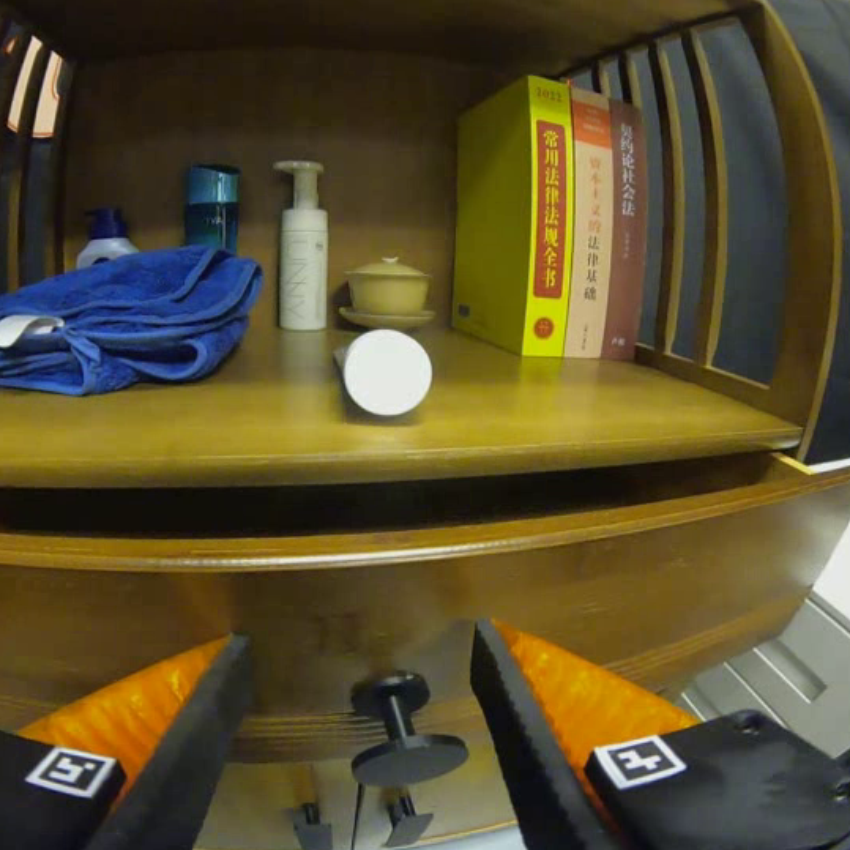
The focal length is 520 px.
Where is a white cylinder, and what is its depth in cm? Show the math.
Location: (385, 371)
Opposite edges: (338, 376), (431, 376)
Size in the image = 431 - 338 = 93 px
Physical size ≈ 4.0 cm
Distance from the camera = focal length × physical size / size in the image = 520 × 4.0 / 93 = 22.4 cm
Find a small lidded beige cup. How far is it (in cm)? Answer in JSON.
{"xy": [387, 287], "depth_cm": 44.7}
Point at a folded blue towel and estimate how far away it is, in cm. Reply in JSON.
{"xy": [108, 322], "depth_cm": 25.0}
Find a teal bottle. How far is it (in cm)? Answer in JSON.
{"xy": [212, 207], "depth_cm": 41.9}
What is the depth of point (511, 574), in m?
0.135
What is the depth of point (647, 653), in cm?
16.2
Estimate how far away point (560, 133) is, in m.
0.321
